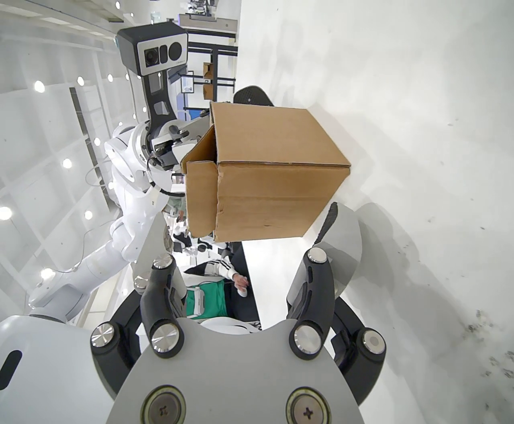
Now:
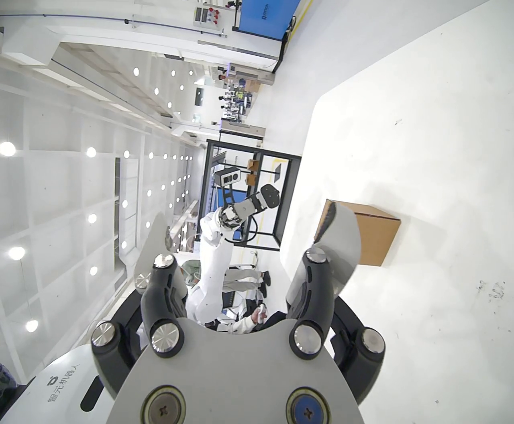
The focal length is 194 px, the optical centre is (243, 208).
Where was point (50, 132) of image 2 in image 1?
out of view
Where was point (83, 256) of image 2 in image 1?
[73, 202]
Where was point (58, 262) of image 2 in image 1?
[49, 211]
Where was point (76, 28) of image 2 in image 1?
out of view
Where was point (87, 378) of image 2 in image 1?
[4, 351]
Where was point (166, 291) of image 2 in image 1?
on the gripper
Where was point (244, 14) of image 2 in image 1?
out of view
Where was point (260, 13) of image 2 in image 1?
out of view
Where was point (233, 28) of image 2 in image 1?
out of view
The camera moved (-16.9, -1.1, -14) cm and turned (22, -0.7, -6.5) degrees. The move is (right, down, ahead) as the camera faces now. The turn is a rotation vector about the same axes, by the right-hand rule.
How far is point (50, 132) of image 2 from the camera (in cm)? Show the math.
Same point in image 1: out of view, so can't triangulate
Estimated depth ≈ 287.7 cm
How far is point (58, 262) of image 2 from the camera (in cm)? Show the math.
Same point in image 1: (49, 211)
Lens distortion: small
Corrected for the turn = (49, 211) rotated by (-22, 0.7, 6.5) degrees = (39, 265)
Disparity in x = 39 − 58 = -19 px
Pixels from centre = 39 − 243 = -204 px
Depth = (focal length × move right − pixels from centre × move ahead) / disparity = (194 × (-16.9) − (-204) × (-14)) / (-19) = (-3278.6 − 2856) / (-19) = -6134.6 / (-19) = 322.9 cm
